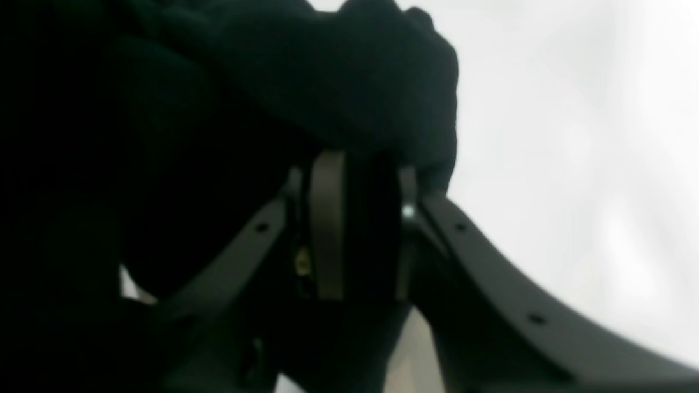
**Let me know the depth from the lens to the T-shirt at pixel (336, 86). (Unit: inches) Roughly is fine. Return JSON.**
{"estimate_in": 4}

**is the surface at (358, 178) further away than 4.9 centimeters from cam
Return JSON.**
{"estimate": true}

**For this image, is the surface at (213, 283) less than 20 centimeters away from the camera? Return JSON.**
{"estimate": true}

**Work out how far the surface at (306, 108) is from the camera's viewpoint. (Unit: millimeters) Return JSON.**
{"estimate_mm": 110}

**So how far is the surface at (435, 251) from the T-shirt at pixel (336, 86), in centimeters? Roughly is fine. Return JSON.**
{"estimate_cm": 6}

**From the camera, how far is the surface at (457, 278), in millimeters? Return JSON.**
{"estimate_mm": 71}

